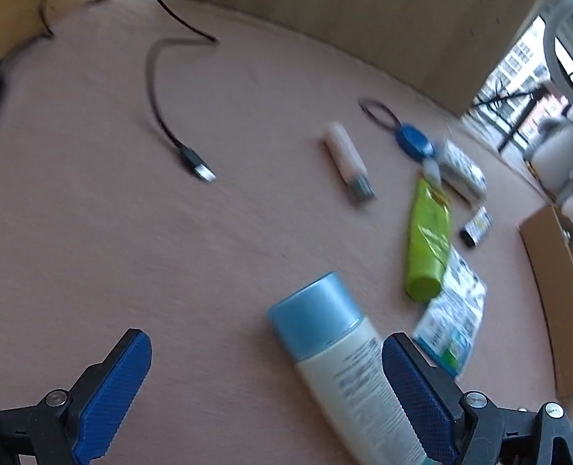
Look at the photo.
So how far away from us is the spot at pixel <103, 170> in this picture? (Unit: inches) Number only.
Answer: 6
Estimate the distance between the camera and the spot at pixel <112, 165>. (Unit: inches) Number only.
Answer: 7
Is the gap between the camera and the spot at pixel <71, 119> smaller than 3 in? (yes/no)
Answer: no
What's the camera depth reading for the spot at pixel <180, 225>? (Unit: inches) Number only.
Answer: 7
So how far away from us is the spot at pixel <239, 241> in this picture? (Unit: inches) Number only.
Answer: 7
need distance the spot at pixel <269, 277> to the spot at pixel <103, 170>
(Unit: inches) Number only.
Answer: 5
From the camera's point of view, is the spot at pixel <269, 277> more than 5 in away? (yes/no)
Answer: yes
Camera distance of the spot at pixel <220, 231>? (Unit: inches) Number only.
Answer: 7
